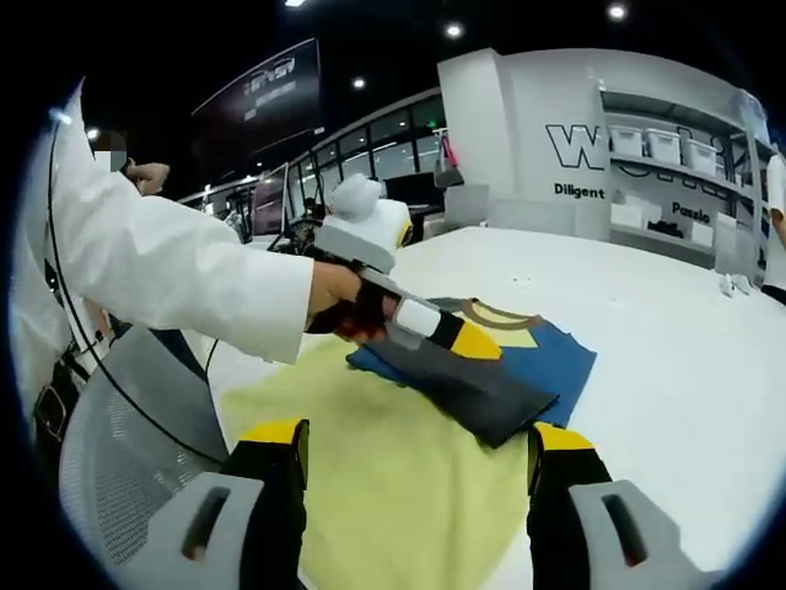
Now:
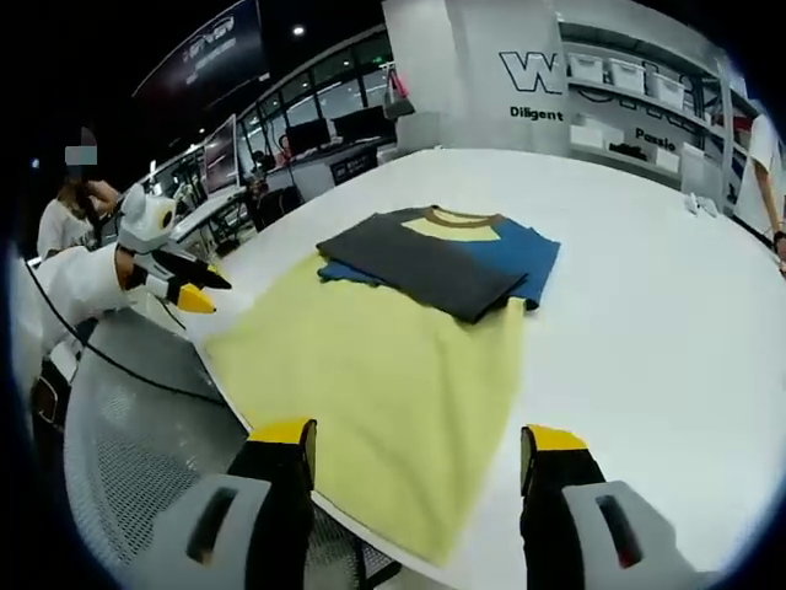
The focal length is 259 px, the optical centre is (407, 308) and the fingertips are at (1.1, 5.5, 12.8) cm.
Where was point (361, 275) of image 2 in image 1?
[389, 371]
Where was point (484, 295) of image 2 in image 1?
[511, 417]
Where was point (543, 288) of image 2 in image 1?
[573, 409]
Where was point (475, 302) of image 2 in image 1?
[501, 425]
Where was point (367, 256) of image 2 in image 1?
[399, 350]
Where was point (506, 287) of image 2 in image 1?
[535, 411]
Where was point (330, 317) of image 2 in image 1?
[351, 411]
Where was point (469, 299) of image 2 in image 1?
[495, 420]
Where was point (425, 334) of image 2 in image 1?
[443, 453]
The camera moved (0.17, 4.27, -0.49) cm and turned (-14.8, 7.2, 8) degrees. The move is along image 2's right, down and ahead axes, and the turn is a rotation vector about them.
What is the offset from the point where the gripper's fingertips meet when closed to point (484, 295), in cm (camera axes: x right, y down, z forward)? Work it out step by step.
In image 1: (511, 417)
Lens distortion: too large to triangulate
Depth ≈ 24.6 cm
Right of the camera ≈ 7.5 cm
Down from the camera ≈ -1.2 cm
Offset = (right, down, depth) - fingertips = (7.5, -1.2, 24.6) - (1.1, 5.5, 12.8) = (6.4, -6.7, 11.8) cm
Between the fingers? no
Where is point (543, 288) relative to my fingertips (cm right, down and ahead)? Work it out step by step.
In image 1: (573, 409)
Lens distortion: too large to triangulate
Depth ≈ 24.5 cm
Right of the camera ≈ 14.2 cm
Down from the camera ≈ -2.1 cm
Offset = (right, down, depth) - fingertips = (14.2, -2.1, 24.5) - (1.1, 5.5, 12.8) = (13.1, -7.6, 11.7) cm
Between the fingers? no
